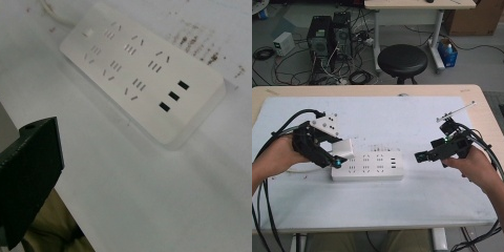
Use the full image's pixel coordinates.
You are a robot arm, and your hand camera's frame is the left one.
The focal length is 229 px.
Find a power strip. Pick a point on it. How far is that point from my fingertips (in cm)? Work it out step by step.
Where the fingertips would meet: at (161, 139), depth ≈ 11.2 cm
Power strip: at (142, 71), depth ≈ 24.6 cm
Forward = object depth − fingertip depth = 24.6 − 11.2 = 13.4 cm
Right of the fingertips ≈ -1.0 cm
Down from the fingertips ≈ -6.6 cm
Straight-line distance = √(forward² + right² + down²) = √(13.4² + (-1.0)² + (-6.6)²) = 15.0 cm
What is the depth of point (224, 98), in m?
0.233
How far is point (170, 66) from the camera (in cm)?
23.4
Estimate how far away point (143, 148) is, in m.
0.251
